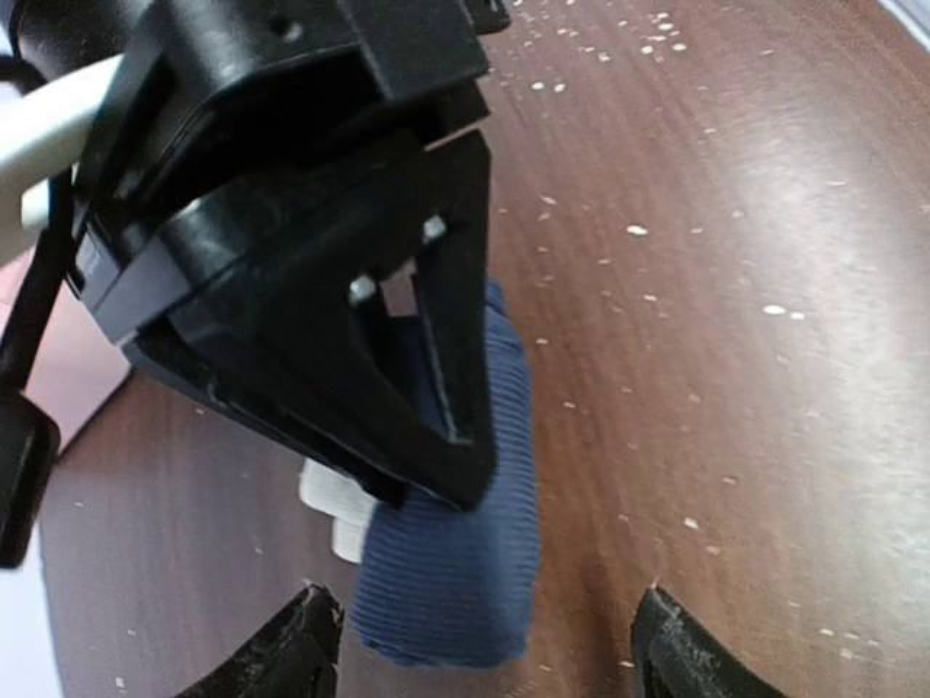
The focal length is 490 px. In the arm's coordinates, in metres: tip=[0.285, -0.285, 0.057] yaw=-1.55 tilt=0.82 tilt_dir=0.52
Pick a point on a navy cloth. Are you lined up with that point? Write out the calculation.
Navy cloth: at (443, 588)
Where the gripper would land if it went straight down: (511, 604)
Error right in the picture ≈ -0.014 m
Error up in the picture ≈ 0.004 m
Picture right, in the arm's axes = (cos(yaw), sin(yaw)) = (cos(-1.55), sin(-1.55)) = (0.021, -1.000)
Picture up, in the arm's axes = (-sin(yaw), cos(yaw)) = (1.000, 0.021)
Move = error right · picture right + error up · picture up = -0.014 · (0.021, -1.000) + 0.004 · (1.000, 0.021) = (0.004, 0.014) m
Target = tip + move = (0.285, -0.285) + (0.004, 0.014) = (0.289, -0.271) m
Distance to move = √(0.004² + 0.014²) = 0.015 m
Lined up (within 0.02 m)? 0.015 < 0.02, so yes
